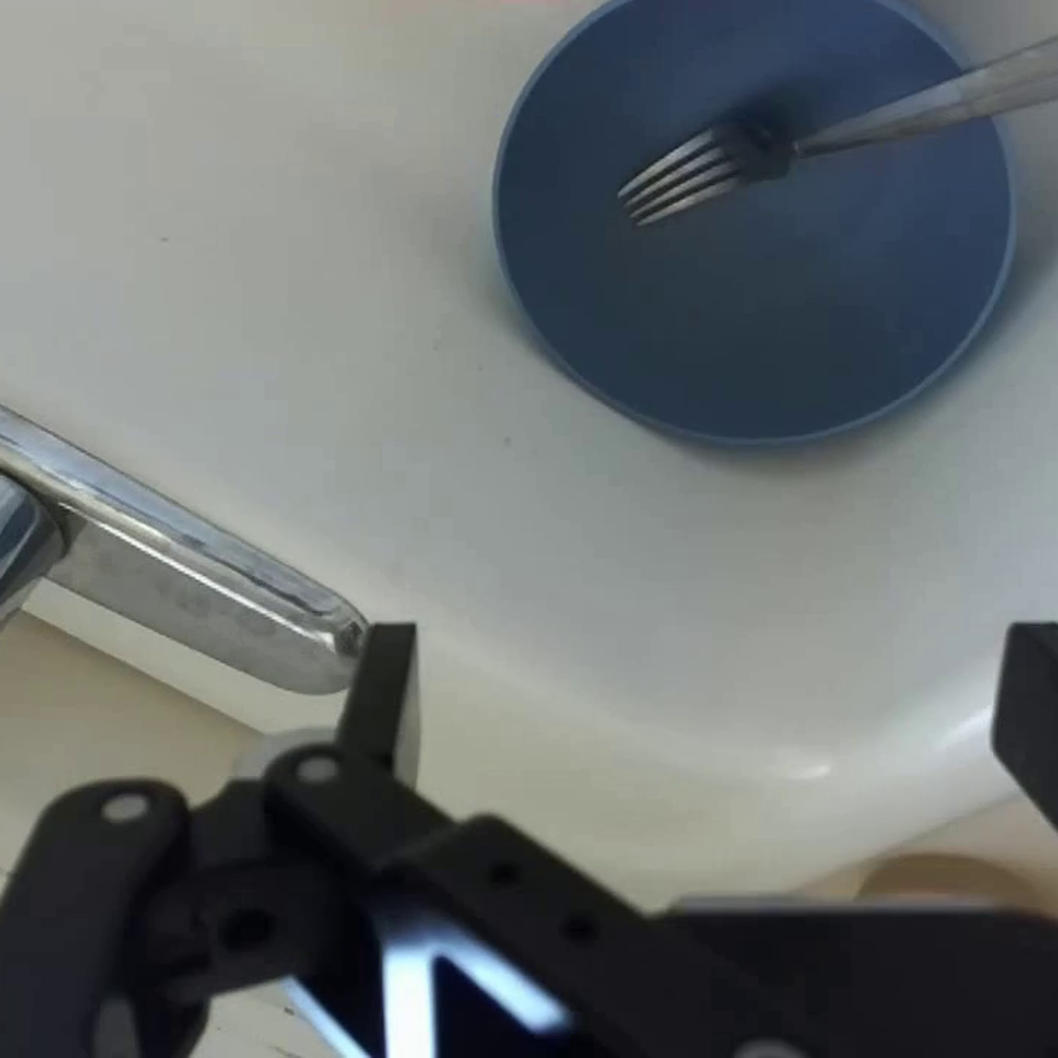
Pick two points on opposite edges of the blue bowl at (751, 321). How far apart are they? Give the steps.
True span: about 16.8 cm
Edge pixels: (495, 222), (1013, 222)
Span in pixels = 1013 - 495 = 518 px
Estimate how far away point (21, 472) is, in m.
0.34
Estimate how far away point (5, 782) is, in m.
0.41
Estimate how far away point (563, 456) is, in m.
0.42
